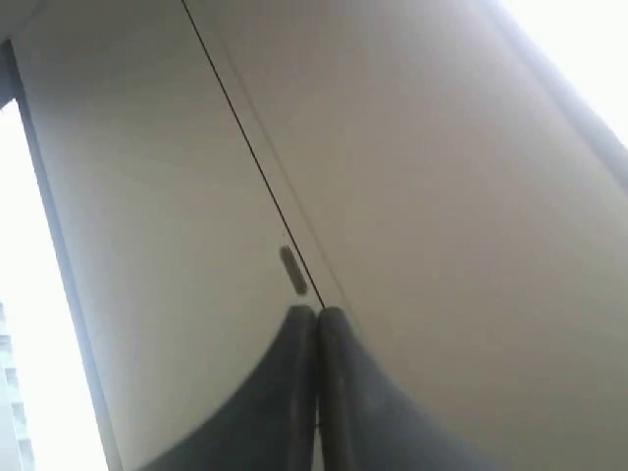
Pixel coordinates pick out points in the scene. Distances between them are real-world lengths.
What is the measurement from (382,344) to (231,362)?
0.238 metres

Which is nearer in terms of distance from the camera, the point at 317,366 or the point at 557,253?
the point at 317,366

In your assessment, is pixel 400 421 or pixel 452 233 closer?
pixel 400 421

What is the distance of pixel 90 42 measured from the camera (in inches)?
37.96

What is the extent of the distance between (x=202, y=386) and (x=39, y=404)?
0.384 metres

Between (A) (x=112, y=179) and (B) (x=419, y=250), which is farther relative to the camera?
(A) (x=112, y=179)

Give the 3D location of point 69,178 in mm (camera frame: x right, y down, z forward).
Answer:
(-471, -69, 944)

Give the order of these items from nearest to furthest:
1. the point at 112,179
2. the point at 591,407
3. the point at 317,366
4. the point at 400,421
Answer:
the point at 400,421
the point at 317,366
the point at 591,407
the point at 112,179

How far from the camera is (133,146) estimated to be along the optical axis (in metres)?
0.873

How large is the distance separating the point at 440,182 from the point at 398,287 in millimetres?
150

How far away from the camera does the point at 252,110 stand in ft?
2.532

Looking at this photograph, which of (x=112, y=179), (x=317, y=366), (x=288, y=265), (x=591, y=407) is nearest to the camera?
(x=317, y=366)

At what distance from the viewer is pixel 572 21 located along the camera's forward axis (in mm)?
589

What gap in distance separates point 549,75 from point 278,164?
38.3cm

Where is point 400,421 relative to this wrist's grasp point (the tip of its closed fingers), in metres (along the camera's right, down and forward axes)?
(0.011, -0.004, -0.050)

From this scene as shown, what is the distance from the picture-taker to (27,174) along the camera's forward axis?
99.6 cm

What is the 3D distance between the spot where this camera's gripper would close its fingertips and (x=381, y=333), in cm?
54.6

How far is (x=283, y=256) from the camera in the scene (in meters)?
0.714

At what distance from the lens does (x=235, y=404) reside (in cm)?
7.5

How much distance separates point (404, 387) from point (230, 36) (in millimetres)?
605

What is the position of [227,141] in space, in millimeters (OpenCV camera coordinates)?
(-138, -116, 782)

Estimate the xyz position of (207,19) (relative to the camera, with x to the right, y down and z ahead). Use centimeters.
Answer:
(-18.0, -33.3, 83.3)

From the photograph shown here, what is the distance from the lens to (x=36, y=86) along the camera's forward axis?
1.024 m

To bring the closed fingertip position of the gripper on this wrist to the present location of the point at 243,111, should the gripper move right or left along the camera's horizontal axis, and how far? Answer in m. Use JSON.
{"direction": "left", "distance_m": 0.113}

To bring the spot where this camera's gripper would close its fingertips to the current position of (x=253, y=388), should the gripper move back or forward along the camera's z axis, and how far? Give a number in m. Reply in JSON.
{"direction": "back", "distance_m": 0.041}

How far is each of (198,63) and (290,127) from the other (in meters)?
0.223

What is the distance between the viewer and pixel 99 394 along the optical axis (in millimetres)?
833
